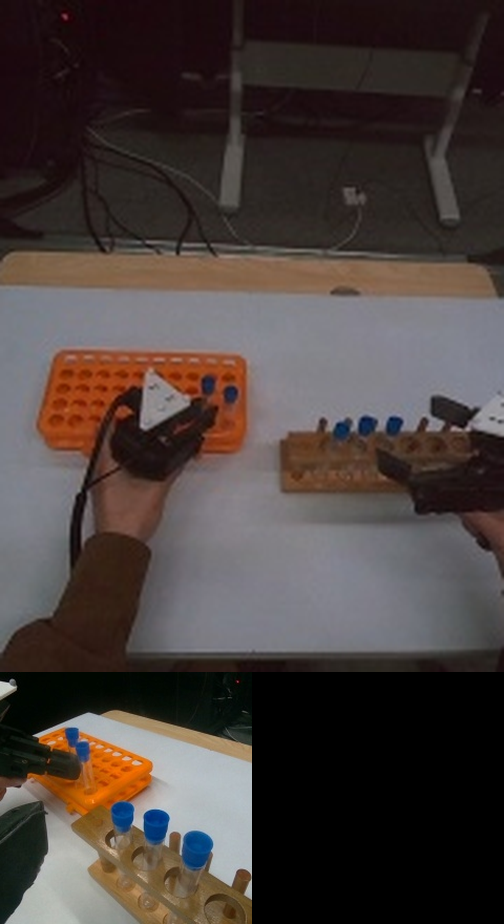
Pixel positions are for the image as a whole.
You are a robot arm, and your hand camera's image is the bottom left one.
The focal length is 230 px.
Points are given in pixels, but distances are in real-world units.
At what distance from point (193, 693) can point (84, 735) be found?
1295 millimetres

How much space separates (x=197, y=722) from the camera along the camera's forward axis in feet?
5.320

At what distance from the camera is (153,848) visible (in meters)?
0.152

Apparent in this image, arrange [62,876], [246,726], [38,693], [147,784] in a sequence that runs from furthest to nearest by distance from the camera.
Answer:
[246,726], [38,693], [147,784], [62,876]

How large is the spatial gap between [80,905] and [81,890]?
0.62 inches

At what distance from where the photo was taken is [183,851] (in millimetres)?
127

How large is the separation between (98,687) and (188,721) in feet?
2.167

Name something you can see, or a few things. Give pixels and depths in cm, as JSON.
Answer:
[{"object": "wooden rack", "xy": [206, 892], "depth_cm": 14.3}]

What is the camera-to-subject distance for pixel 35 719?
1.181 m

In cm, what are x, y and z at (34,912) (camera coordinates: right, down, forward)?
(-9.3, 11.6, 23.5)

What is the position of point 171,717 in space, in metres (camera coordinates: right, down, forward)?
(0.335, -0.586, 1.651)

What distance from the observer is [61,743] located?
426 mm

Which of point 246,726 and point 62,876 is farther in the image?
point 246,726

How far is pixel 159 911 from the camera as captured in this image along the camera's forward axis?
206 millimetres

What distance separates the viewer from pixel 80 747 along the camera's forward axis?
258 mm

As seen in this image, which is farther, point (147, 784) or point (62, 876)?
point (147, 784)

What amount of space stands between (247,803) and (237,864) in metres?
0.108

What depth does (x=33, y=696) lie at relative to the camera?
3.738 ft
